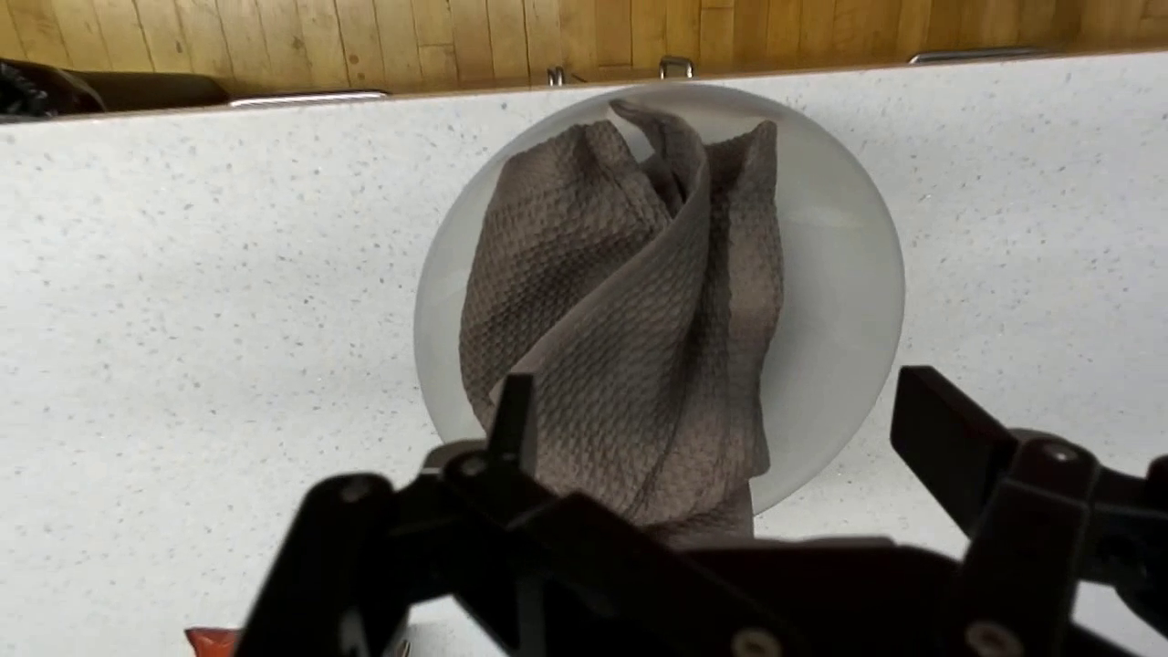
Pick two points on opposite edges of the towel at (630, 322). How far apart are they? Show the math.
Actual size ≈ 12.0 cm
Opposite edges: (463, 309), (772, 334)
Apparent size = √((772 − 463)² + (334 − 309)²) = 310 px
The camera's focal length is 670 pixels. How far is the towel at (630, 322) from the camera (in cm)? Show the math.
Depth = focal length × actual size ÷ apparent size = 670 × 12.0 ÷ 310 = 25.9 cm
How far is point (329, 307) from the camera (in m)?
0.336
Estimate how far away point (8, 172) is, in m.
0.293
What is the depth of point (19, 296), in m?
0.315
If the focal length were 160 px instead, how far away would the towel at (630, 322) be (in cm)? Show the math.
Depth = focal length × actual size ÷ apparent size = 160 × 12.0 ÷ 310 = 6.2 cm
